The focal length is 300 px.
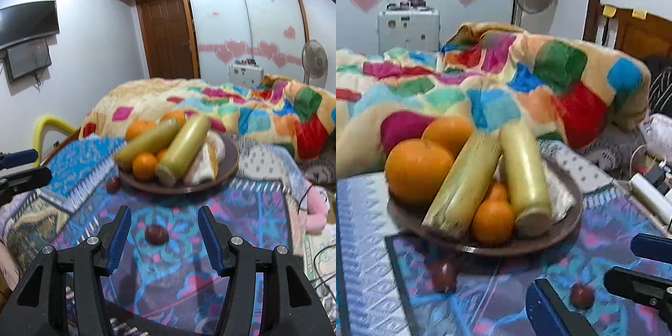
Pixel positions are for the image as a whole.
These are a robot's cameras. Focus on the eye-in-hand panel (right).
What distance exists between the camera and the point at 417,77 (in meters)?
0.745

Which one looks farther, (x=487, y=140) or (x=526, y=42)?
(x=526, y=42)

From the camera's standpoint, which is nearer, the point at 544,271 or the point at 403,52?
the point at 544,271

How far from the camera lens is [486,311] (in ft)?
0.653

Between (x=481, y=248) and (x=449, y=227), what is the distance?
3.6cm

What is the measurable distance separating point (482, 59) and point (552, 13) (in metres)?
1.235

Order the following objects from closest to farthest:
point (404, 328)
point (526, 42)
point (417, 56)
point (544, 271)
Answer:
point (404, 328) → point (544, 271) → point (526, 42) → point (417, 56)

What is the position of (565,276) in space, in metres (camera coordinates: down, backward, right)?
(0.088, -0.239, 0.055)

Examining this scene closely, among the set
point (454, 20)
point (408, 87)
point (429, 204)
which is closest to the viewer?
point (429, 204)

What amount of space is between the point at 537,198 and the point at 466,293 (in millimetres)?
97

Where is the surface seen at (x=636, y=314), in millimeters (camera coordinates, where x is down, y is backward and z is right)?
(115, -214, 119)

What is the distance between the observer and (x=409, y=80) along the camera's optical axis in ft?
2.416

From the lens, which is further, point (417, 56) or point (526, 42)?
point (417, 56)

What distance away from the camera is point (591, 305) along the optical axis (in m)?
0.215

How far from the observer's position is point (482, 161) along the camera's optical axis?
256 millimetres

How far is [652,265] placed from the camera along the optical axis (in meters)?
0.265

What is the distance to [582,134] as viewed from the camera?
0.693m

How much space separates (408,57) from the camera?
38.84 inches

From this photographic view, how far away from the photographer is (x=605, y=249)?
0.277 metres

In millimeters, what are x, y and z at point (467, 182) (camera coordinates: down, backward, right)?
(12, -238, -30)

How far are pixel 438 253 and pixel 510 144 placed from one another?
123mm

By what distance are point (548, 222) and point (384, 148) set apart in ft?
1.058

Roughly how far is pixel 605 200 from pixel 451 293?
0.217 m
